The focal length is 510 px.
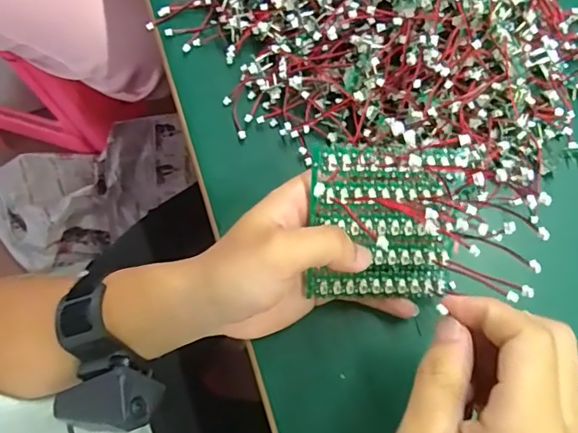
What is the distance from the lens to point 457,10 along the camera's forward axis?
300 mm

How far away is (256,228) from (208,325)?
66 millimetres

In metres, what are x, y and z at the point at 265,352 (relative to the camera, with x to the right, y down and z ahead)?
(-0.014, 0.082, 0.306)

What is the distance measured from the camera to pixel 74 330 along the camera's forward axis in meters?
0.30

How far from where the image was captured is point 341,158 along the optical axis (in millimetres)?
264

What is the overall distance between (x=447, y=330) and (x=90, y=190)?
0.88 metres

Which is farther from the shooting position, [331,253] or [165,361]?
[165,361]

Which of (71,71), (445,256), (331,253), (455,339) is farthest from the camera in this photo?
(71,71)

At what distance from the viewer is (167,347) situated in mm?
315

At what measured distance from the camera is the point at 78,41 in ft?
1.89

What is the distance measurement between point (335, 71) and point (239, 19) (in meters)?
0.08

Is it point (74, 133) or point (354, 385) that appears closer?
point (354, 385)

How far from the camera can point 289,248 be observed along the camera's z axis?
25.0 centimetres

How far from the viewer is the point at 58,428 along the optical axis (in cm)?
41.0

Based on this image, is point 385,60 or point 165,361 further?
point 165,361

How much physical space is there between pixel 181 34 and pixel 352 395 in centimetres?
27.5

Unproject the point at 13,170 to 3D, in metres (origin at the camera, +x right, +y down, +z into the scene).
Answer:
(-0.559, -0.094, 1.050)

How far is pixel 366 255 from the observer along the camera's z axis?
0.885 feet

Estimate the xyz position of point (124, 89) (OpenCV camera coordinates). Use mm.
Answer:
(-199, -154, 623)

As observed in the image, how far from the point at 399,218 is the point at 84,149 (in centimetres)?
88.3

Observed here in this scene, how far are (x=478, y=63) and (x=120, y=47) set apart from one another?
1.370ft

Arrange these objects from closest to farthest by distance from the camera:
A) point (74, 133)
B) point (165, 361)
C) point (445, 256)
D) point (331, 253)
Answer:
point (331, 253)
point (445, 256)
point (165, 361)
point (74, 133)

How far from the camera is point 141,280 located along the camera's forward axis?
0.971ft
